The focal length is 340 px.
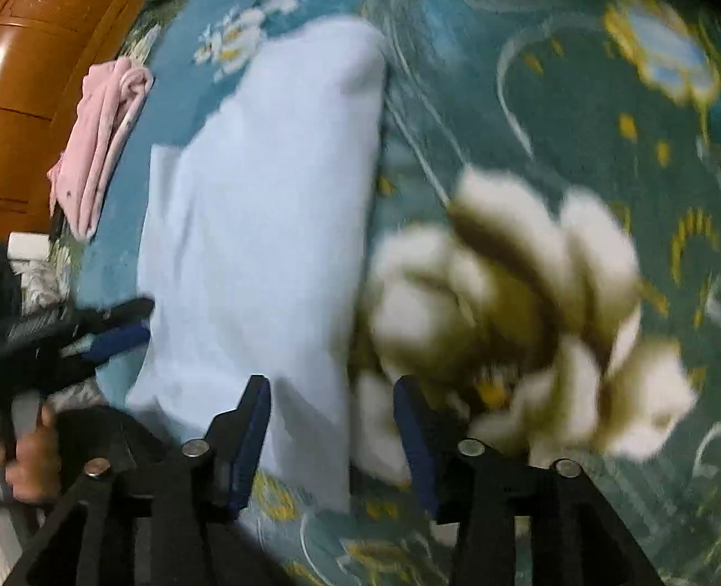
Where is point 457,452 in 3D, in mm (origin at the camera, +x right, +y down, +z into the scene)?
(25, 40, 77)

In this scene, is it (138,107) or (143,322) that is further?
(138,107)

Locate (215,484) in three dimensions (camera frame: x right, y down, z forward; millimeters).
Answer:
(-34, 46, 67)

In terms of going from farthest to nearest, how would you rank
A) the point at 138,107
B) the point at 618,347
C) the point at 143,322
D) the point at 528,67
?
the point at 138,107, the point at 143,322, the point at 528,67, the point at 618,347

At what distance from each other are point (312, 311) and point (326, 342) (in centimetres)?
1.5

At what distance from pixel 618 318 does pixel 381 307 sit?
0.101 meters

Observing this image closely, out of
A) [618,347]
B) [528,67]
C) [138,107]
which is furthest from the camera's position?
[138,107]

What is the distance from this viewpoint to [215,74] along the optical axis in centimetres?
28.1

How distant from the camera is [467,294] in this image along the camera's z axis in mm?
131

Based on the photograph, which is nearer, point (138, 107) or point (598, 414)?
point (598, 414)

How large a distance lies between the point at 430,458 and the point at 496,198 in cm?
10.2

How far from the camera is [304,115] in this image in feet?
0.525

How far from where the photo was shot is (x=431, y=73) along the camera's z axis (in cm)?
14.9

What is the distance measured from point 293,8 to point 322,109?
0.183 meters

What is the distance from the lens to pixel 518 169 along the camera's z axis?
4.86 inches

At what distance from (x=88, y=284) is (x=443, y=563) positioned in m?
0.613

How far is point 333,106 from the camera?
153mm

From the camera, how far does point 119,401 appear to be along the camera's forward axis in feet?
1.109

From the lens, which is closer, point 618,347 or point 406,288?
point 618,347

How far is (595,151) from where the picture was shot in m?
0.106

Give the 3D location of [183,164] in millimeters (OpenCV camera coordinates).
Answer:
(-136, -102, 224)

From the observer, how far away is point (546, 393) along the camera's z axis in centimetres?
11.2

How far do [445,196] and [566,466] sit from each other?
0.373 ft
